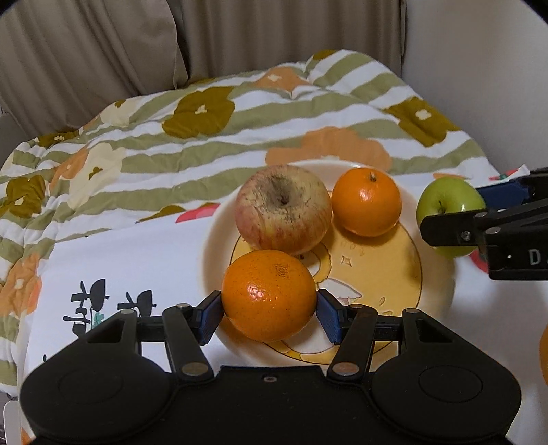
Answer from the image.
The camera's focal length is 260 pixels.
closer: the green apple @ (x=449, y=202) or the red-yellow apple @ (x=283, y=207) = green apple
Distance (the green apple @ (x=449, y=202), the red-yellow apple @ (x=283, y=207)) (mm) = 110
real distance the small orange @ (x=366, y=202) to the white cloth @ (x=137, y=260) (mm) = 225
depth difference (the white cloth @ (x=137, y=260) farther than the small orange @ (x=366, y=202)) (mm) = 54
